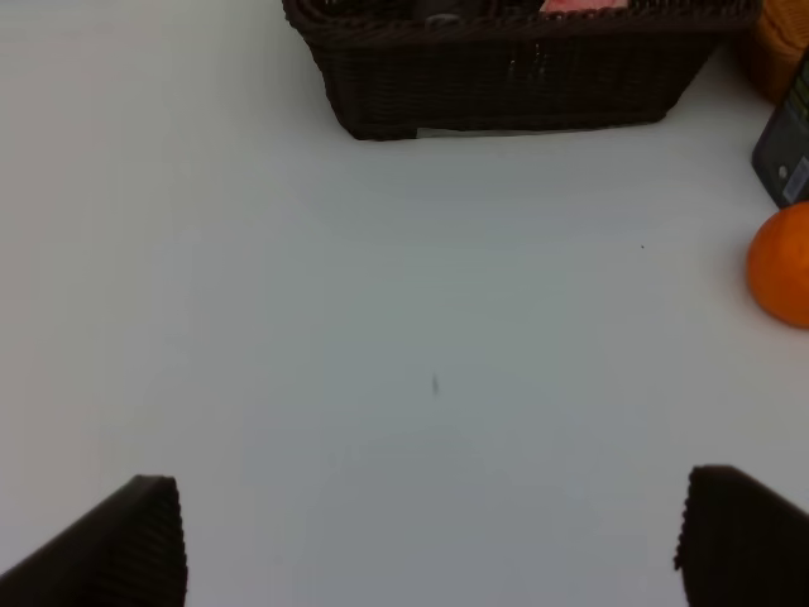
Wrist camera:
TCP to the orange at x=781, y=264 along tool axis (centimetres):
31.5
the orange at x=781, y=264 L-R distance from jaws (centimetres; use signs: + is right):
21.1
